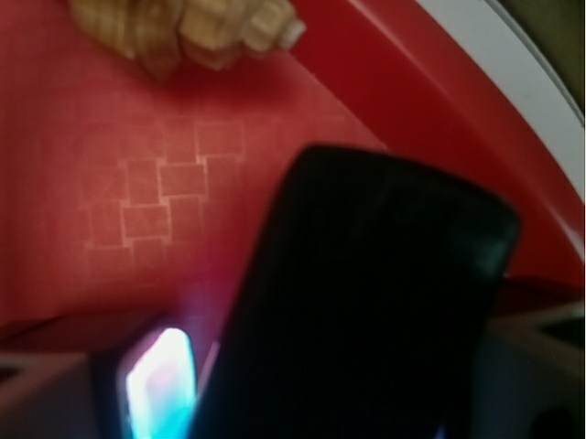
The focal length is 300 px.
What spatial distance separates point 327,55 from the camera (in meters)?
0.061

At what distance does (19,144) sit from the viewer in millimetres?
58

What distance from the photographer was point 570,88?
0.082 meters

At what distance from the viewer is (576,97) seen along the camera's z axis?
8.3 cm

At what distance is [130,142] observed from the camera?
0.062 m

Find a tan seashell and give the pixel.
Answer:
(183, 28)

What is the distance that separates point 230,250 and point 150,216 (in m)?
0.018

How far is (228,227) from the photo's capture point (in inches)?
2.58

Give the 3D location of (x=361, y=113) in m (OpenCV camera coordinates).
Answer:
(0.018, -0.024, 0.066)

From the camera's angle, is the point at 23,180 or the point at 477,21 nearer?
the point at 23,180

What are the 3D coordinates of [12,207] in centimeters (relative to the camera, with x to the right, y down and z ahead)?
(-5.5, -0.3, 5.8)

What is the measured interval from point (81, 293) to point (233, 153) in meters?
0.044

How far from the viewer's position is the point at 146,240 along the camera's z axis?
0.063 meters

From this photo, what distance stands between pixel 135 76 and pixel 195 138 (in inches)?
0.70

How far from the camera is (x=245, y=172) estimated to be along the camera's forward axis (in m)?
0.066

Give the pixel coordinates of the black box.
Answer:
(367, 310)
